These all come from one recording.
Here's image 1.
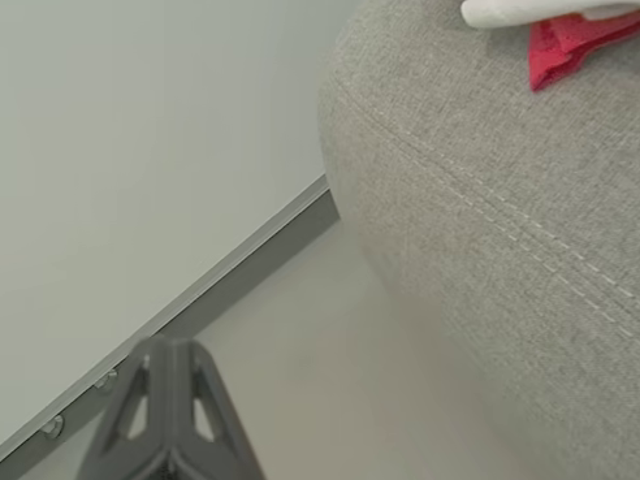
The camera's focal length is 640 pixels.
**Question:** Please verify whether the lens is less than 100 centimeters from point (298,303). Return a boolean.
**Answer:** True

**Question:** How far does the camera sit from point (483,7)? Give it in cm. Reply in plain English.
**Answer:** Roughly 25.9 centimeters from the viewpoint.

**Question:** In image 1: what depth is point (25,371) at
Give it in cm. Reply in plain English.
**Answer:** 69.7 centimeters, roughly.

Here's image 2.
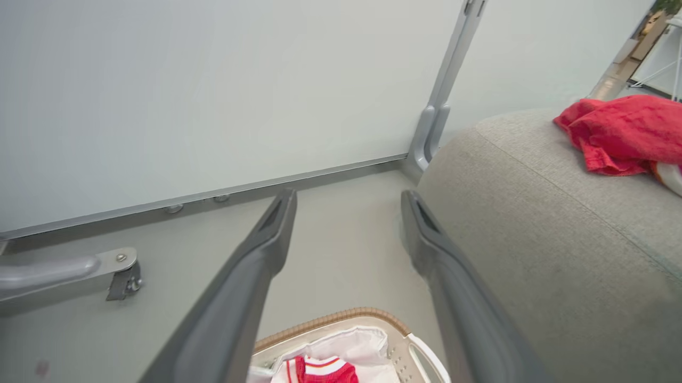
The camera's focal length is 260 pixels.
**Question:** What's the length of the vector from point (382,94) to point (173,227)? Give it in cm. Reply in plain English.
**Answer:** Roughly 57.3 centimeters.

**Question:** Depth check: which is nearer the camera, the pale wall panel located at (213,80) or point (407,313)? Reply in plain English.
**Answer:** That would be the pale wall panel located at (213,80).

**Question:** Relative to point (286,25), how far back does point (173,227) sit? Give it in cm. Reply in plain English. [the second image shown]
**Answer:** The gap is 14.2 centimeters.

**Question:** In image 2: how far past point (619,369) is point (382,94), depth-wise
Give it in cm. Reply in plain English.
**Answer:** Roughly 34.9 centimeters farther from the camera.

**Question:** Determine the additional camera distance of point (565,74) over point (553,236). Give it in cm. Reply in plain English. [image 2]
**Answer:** 61.3 centimeters.

